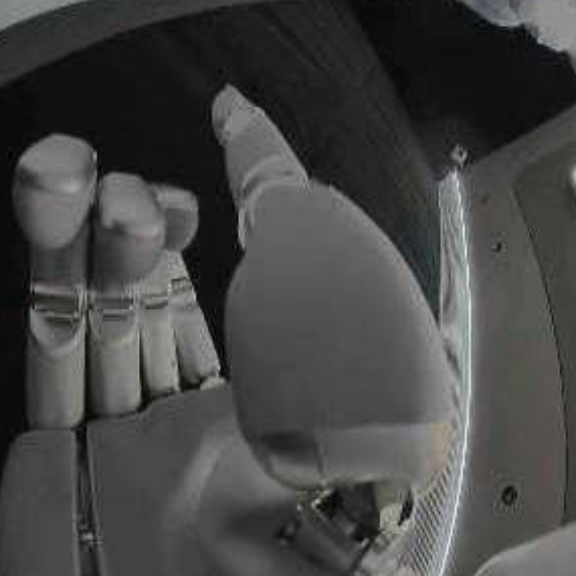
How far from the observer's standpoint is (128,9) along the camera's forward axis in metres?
0.167

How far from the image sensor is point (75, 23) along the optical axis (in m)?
0.128

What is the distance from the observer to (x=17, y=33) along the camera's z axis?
3.35 inches

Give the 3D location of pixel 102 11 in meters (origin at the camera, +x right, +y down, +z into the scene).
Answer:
(-0.152, -0.189, 0.142)

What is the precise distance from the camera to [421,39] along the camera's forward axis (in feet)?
6.907

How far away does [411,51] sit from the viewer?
2.204 meters

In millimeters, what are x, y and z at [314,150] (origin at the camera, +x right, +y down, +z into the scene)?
(130, -480, 1151)

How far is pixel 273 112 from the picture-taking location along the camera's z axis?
3.226 ft

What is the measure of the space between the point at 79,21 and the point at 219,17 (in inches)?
36.70

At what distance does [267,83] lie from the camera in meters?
0.978

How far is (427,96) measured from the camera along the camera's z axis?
7.959ft

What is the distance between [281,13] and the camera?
3.746 ft

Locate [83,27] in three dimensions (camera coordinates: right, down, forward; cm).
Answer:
(-16.7, -17.6, 13.9)
